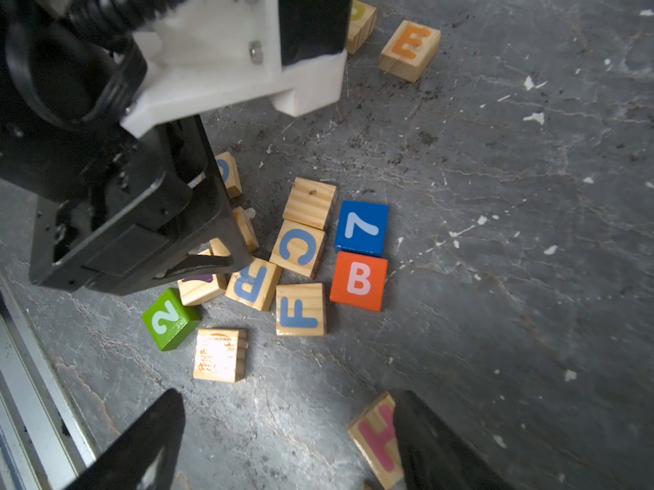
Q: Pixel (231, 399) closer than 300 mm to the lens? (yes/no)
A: Yes
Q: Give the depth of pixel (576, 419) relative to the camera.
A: Roughly 6 in.
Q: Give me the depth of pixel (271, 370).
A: Its depth is about 7 in.
